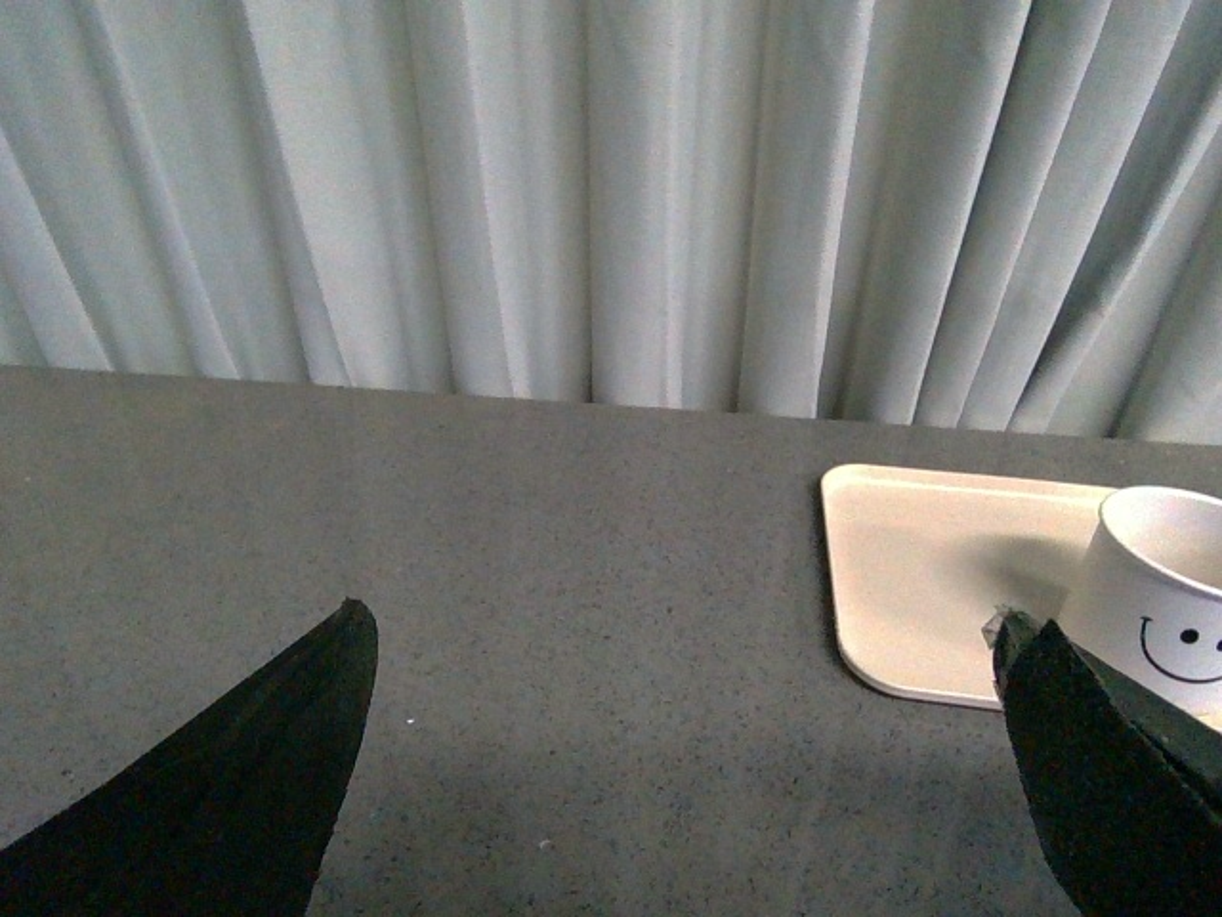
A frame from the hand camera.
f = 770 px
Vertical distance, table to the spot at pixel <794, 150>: 22.8 centimeters
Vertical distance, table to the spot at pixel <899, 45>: 29.6 centimeters
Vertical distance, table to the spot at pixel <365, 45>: 29.3 centimeters
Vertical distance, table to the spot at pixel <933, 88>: 27.1 centimeters
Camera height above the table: 30.5 centimeters
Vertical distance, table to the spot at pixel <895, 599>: 0.0 centimeters
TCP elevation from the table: 23.5 centimeters
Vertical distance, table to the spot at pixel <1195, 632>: 6.3 centimeters
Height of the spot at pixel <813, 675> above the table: 0.0 centimeters
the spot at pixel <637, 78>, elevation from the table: 27.4 centimeters
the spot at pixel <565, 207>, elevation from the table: 17.5 centimeters
